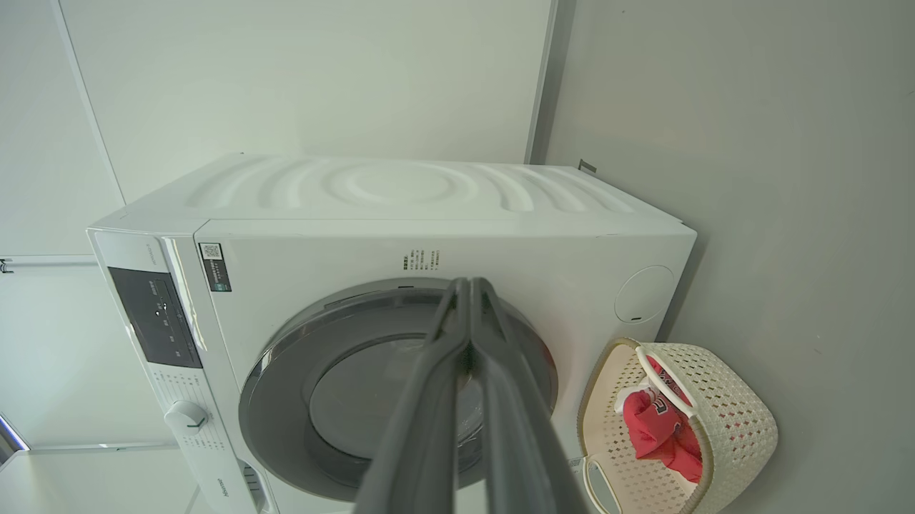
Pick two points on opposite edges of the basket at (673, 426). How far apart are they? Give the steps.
True size ≈ 28.0 cm
Edge pixels: (578, 426), (775, 426)
Apparent size = 775 − 578 = 197 px
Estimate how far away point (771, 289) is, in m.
0.42
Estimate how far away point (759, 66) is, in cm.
44.1
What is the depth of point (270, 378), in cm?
44.4
